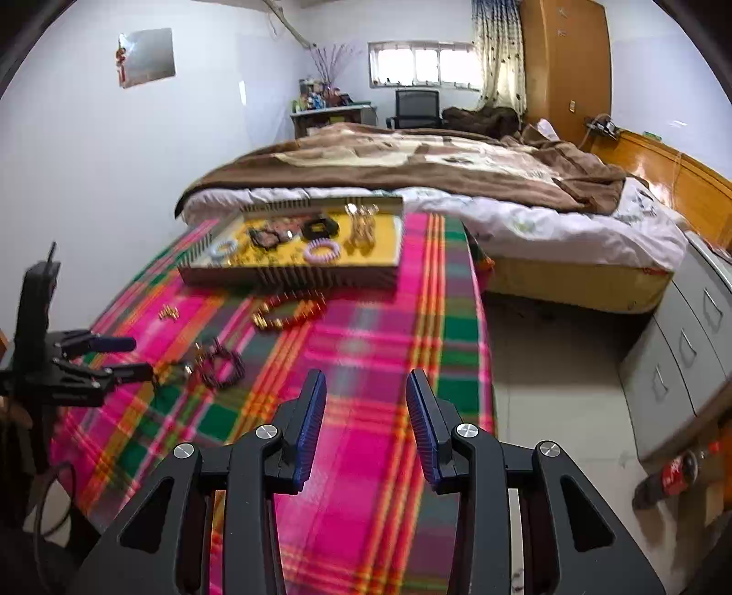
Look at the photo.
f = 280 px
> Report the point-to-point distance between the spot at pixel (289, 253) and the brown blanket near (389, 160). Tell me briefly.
Approximately 0.798 m.
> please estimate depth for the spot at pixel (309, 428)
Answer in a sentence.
I'd estimate 0.084 m.
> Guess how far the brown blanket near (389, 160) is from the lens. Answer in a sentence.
It's about 0.992 m away.
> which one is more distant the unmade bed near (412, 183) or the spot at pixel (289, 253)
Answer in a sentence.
That would be the unmade bed near (412, 183).
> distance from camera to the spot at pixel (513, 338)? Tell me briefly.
Roughly 0.870 m from the viewpoint.
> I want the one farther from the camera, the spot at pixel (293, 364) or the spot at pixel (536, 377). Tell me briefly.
the spot at pixel (536, 377)
